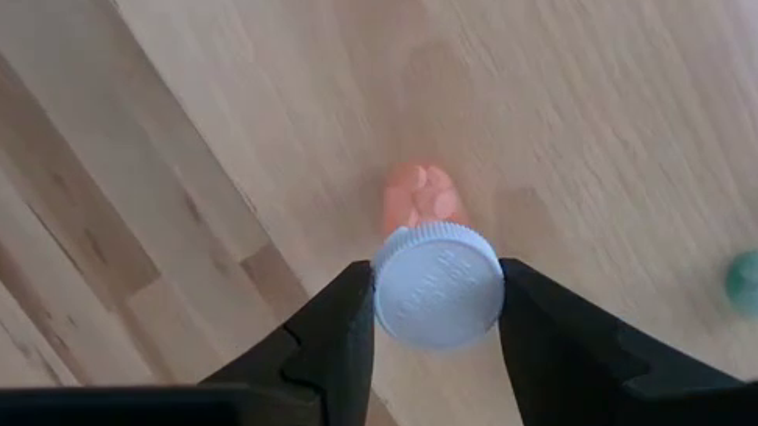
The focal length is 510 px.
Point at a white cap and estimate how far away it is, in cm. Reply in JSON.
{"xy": [437, 269], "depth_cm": 9.6}
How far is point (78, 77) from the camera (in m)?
0.292
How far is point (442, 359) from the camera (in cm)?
16.8
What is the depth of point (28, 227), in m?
0.304
